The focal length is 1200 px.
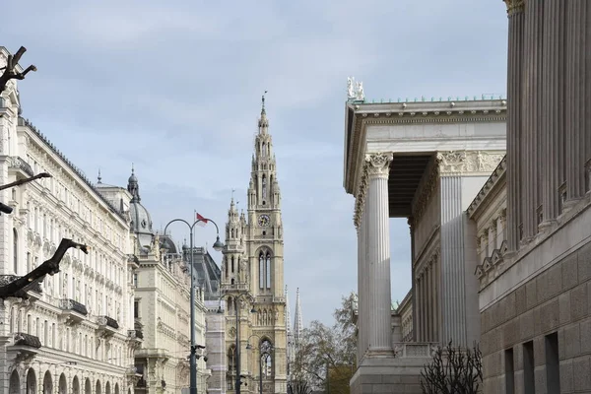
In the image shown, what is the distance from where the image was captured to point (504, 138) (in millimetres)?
54125

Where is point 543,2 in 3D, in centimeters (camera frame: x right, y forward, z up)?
(493, 2394, 387)

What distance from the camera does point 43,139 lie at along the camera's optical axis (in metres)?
70.3

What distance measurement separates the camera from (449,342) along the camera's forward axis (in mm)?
52125

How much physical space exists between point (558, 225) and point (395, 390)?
34753 millimetres

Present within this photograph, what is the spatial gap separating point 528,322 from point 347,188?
5726 cm

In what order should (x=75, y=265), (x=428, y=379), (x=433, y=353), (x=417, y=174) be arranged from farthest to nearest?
(x=75, y=265) → (x=417, y=174) → (x=433, y=353) → (x=428, y=379)

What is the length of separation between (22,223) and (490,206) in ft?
85.5

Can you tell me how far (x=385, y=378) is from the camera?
5331 cm

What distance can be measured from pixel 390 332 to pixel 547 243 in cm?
3496

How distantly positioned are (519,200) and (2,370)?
134ft

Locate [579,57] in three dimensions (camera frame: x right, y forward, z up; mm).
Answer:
(4739, 20062, 2324)

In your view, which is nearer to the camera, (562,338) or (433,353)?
(562,338)

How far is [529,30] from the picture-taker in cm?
2473

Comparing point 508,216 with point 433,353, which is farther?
point 433,353

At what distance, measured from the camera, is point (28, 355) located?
6425cm

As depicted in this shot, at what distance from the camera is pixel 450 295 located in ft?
176

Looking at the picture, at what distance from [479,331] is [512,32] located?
2768cm

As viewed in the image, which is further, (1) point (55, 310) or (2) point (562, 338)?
(1) point (55, 310)

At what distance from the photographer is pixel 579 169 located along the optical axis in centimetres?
1973

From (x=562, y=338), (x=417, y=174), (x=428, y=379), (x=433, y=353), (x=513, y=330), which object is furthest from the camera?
(x=417, y=174)

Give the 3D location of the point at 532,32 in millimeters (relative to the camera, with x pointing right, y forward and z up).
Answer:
(4806, 24406, 3327)

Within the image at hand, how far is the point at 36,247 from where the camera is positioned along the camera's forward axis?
68125 millimetres
